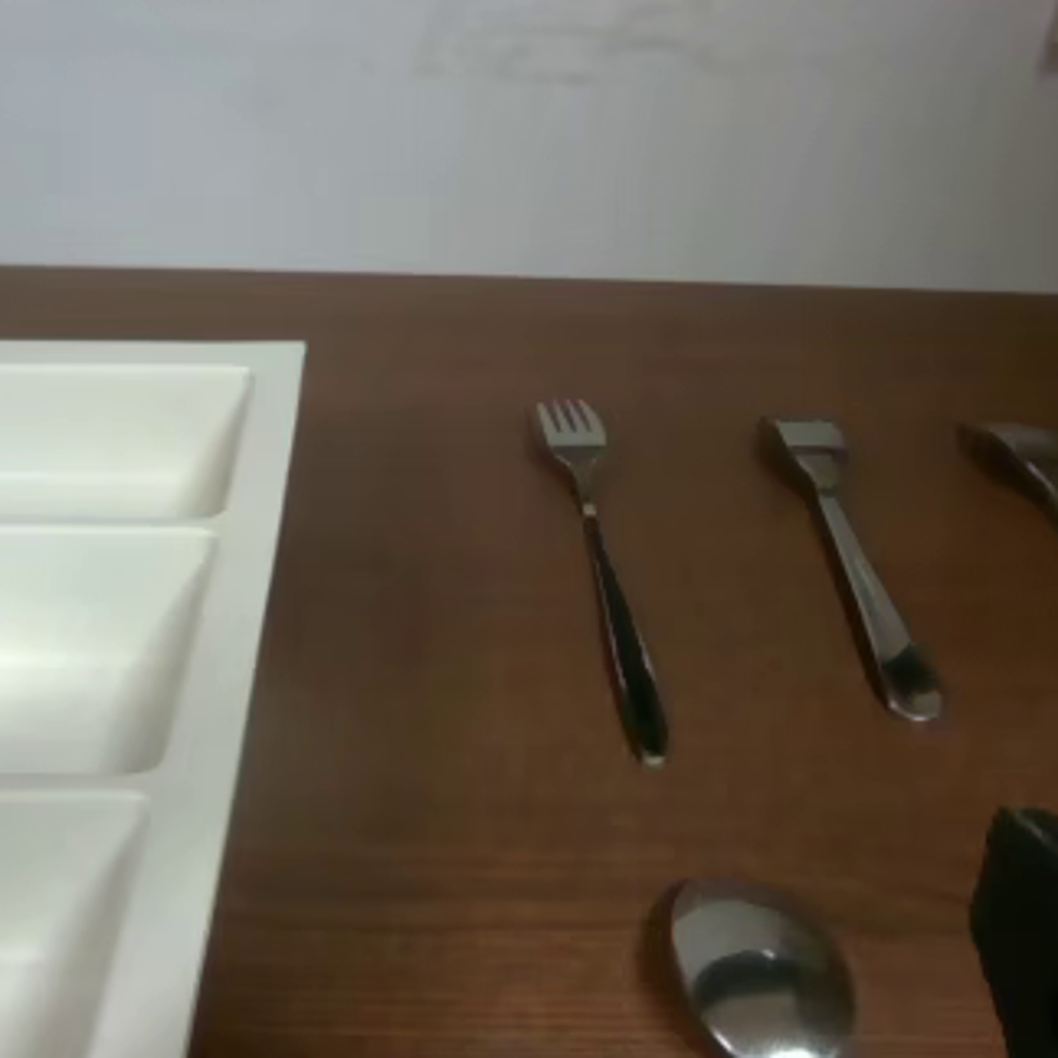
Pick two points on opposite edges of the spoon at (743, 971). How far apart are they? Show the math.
Real size ≈ 4.1 cm
Edges: (679, 971), (846, 971)
Size in pixels = 846 - 679 = 167 px
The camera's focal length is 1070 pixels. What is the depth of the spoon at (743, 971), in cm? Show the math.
Distance = focal length · real size / size in pixels = 1070 · 4.1 / 167 = 26.3 cm
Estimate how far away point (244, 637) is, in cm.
29.0
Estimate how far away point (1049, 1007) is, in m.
0.08
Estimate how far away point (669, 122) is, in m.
0.57
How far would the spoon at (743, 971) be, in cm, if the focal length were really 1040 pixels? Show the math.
Distance = focal length · real size / size in pixels = 1040 · 4.1 / 167 = 25.5 cm
